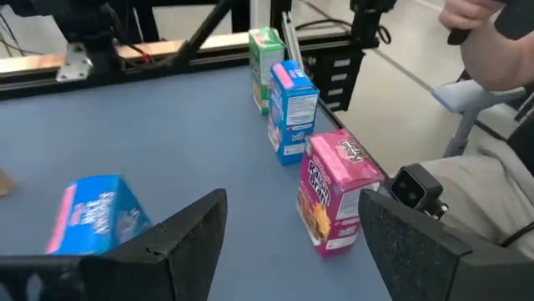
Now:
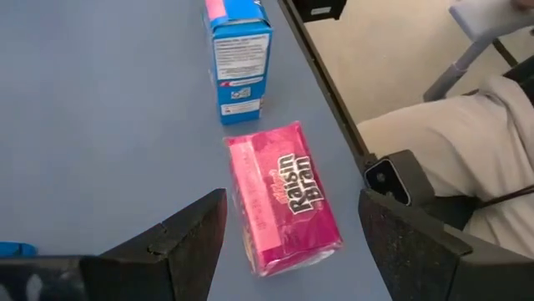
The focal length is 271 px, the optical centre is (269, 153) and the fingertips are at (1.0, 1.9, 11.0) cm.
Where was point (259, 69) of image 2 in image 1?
[311, 118]
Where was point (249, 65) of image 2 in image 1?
[305, 114]
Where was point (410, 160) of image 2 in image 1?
[424, 172]
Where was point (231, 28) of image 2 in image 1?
[296, 92]
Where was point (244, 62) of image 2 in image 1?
[302, 112]
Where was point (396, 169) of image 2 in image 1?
[414, 176]
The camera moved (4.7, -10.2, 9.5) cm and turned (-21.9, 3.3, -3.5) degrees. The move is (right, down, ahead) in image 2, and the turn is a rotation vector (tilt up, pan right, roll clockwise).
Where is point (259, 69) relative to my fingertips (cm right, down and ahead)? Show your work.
Match in image 1: (311, 118)
Lens distortion: small
Corrected for the turn = (311, 118) rotated by (21.9, -3.3, 3.5) degrees = (305, 5)
Parallax in y = 5 - 69 = -64 px
Pixels from centre = 5 - 153 = -148 px
Depth = (focal length * move down - pixels from centre * move ahead) / parallax = (271 * (-10.2) - (-148) * 9.5) / (-64) = (-2764.2 - (-1406)) / (-64) = -1358.2 / (-64) = 21.2 cm
Right of the camera = (x - centre x) * depth / focal length = (259 - 269) * 21.2 / 271 = -0.8 cm
Down from the camera = (y - centre y) * depth / focal length = (69 - 153) * 21.2 / 271 = -6.6 cm
Offset = (right, down, depth) - fingertips = (-0.8, -6.6, 21.2) - (1.0, 1.9, 11.0) = (-1.8, -8.5, 10.2) cm
Between the fingers? no
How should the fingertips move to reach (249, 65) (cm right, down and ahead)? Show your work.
Match in image 1: (305, 114)
Lens distortion: small
Corrected for the turn = (305, 114) rotated by (21.9, -3.3, 3.5) degrees = (299, -1)
Parallax in y = -1 - 65 = -66 px
Pixels from centre = -1 - 153 = -154 px
Depth = (focal length * move down - pixels from centre * move ahead) / parallax = (271 * (-10.2) - (-154) * 9.5) / (-66) = (-2764.2 - (-1463)) / (-66) = -1301.2 / (-66) = 19.7 cm
Right of the camera = (x - centre x) * depth / focal length = (249 - 269) * 19.7 / 271 = -1.5 cm
Down from the camera = (y - centre y) * depth / focal length = (65 - 153) * 19.7 / 271 = -6.4 cm
Offset = (right, down, depth) - fingertips = (-1.5, -6.4, 19.7) - (1.0, 1.9, 11.0) = (-2.5, -8.3, 8.7) cm
Between the fingers? no
